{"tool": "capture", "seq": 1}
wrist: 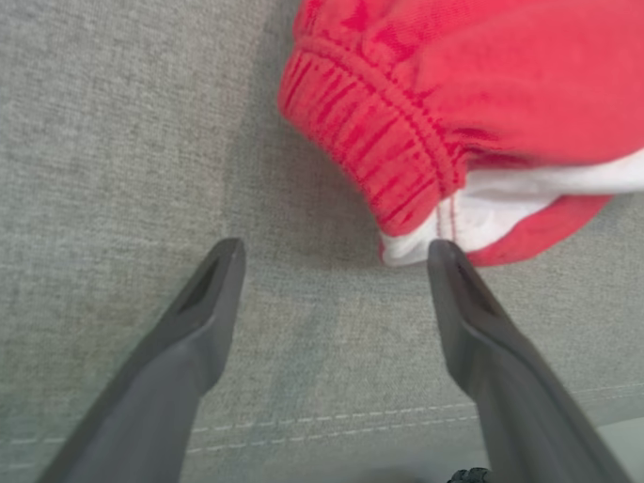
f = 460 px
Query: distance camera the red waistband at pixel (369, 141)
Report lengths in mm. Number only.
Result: 86
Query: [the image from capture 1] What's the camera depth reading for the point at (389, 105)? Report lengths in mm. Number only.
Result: 84
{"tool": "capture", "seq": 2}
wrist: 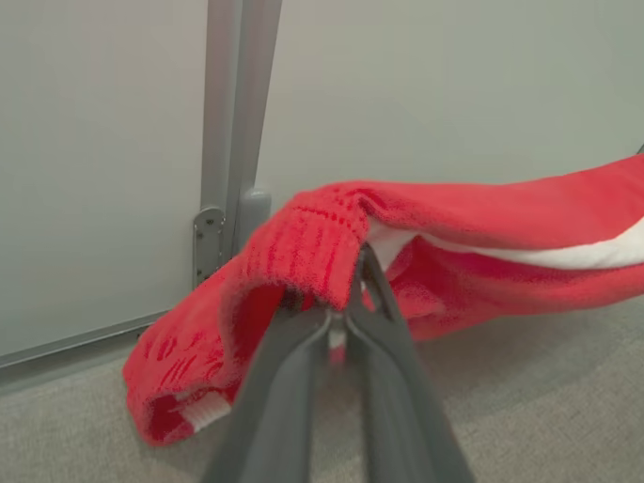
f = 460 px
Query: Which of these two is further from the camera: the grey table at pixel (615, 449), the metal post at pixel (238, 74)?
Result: metal post
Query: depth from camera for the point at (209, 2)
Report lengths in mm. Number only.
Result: 351
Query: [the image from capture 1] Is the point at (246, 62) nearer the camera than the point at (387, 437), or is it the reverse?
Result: point at (246, 62)
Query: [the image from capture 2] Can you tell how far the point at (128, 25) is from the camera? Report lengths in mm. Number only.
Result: 341
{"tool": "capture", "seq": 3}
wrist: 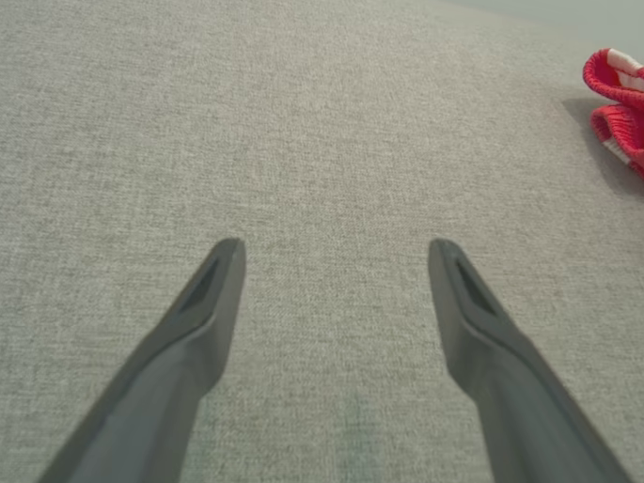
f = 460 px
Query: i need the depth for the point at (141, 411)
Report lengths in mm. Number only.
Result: 68
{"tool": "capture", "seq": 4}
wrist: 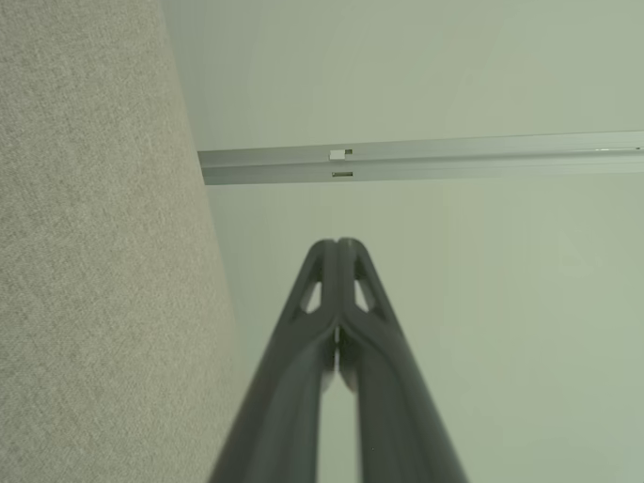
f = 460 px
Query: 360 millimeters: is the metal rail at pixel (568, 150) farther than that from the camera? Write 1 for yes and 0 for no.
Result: 1
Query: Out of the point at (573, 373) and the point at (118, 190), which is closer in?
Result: point at (118, 190)
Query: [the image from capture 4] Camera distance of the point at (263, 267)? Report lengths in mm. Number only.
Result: 867
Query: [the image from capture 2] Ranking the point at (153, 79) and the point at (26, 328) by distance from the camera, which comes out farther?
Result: point at (26, 328)
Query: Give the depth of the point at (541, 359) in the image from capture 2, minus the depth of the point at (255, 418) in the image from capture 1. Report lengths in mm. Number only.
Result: 132
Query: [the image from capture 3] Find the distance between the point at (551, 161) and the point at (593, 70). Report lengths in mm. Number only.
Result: 66
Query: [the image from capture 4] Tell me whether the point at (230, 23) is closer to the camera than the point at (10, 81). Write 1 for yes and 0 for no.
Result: 0
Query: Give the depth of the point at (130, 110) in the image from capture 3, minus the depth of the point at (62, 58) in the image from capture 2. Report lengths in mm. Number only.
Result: -150
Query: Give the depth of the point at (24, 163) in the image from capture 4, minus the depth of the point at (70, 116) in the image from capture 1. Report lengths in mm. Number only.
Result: 93
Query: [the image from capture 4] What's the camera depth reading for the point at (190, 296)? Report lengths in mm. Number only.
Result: 374
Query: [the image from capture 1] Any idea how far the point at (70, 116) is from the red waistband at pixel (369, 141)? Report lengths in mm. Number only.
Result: 68
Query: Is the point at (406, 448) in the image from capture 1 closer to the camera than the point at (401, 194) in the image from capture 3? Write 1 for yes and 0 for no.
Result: 1
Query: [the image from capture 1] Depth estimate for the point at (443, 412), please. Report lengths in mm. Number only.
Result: 163
